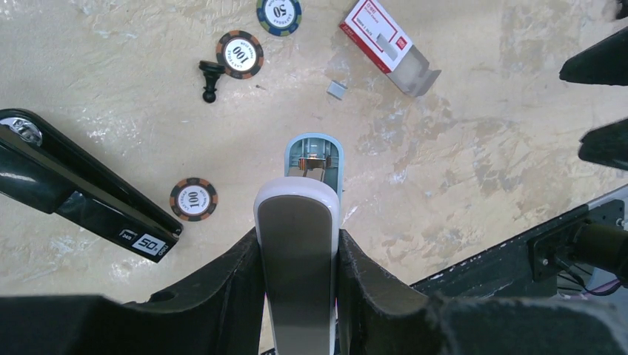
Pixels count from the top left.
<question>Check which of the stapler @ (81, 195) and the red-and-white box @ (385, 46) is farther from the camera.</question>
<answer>The red-and-white box is farther.</answer>
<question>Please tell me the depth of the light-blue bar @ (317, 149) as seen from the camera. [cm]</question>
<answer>15.2 centimeters from the camera.</answer>
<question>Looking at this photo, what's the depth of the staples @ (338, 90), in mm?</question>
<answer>310 millimeters or so.</answer>
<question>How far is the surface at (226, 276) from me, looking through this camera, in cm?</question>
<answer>The surface at (226, 276) sits about 8.6 centimeters away.</answer>
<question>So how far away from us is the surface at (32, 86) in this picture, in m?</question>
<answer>Approximately 0.229 meters.</answer>
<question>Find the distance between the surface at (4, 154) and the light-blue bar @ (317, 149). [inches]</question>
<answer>Approximately 7.1 inches.</answer>
